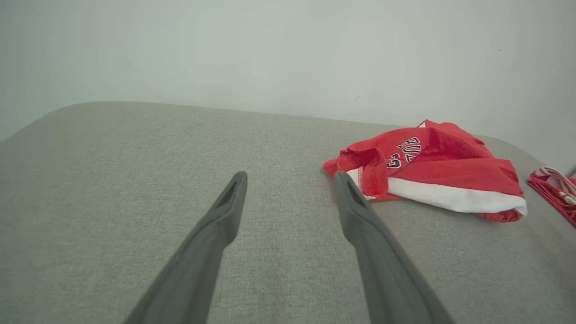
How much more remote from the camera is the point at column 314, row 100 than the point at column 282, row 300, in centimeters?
Around 43.4 centimetres
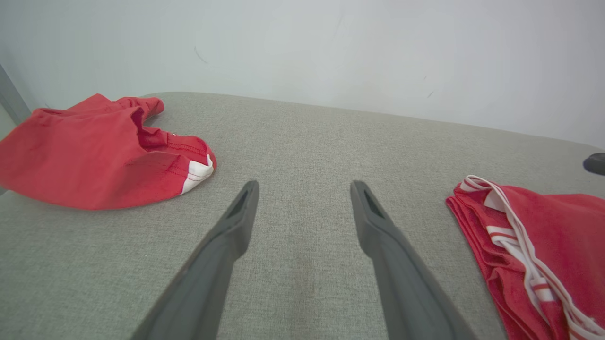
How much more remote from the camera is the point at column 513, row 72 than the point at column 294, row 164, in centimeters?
Around 26.8 centimetres
